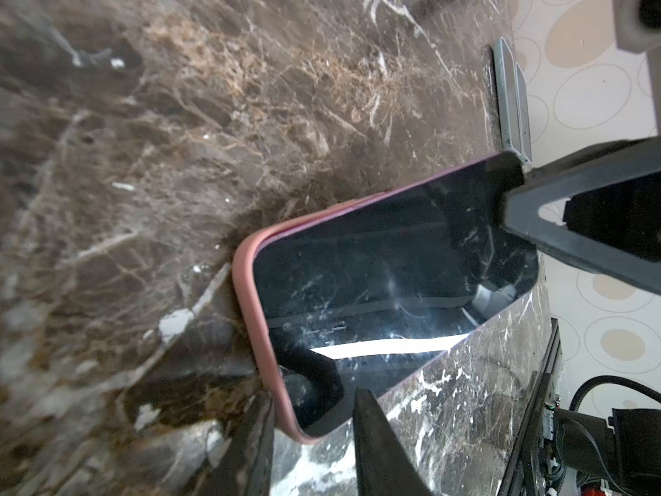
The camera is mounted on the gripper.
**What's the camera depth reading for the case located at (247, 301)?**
88 mm

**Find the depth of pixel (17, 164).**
58 mm

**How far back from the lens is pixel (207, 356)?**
84 mm

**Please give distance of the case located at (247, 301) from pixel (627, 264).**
162 mm

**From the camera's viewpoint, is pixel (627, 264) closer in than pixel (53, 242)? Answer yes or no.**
No

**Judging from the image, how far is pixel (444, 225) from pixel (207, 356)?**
108 mm

